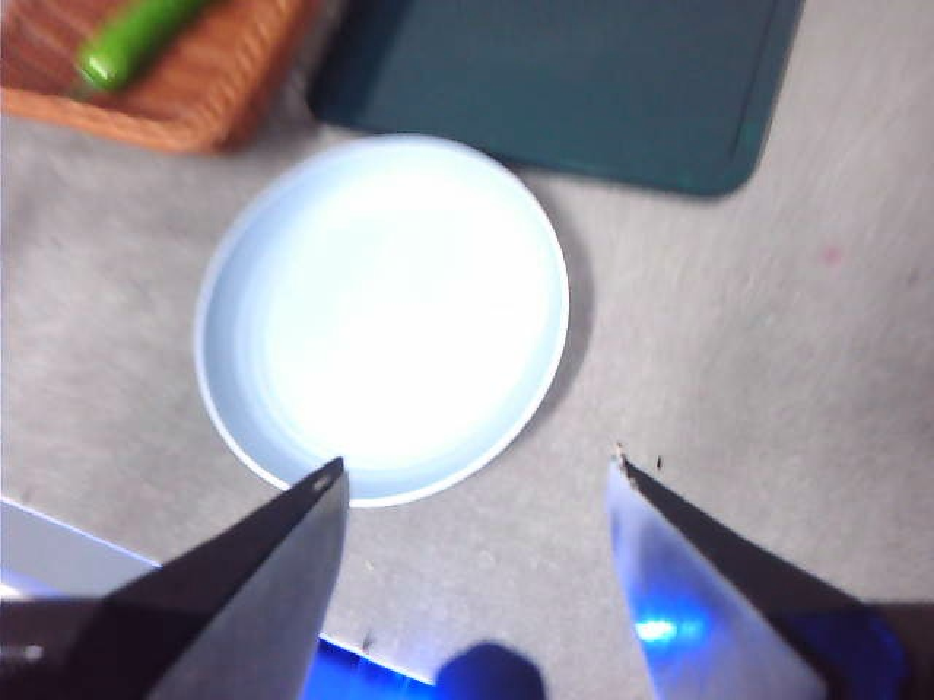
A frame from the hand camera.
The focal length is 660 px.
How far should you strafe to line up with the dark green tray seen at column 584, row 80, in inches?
right 2.3
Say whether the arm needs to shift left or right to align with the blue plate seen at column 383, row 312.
left
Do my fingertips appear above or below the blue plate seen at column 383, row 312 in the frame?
below
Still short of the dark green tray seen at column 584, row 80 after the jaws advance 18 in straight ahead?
no
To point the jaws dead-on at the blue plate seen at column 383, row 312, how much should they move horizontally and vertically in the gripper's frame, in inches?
left 2.1, down 1.6
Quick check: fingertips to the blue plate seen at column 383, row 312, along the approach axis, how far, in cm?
24.1
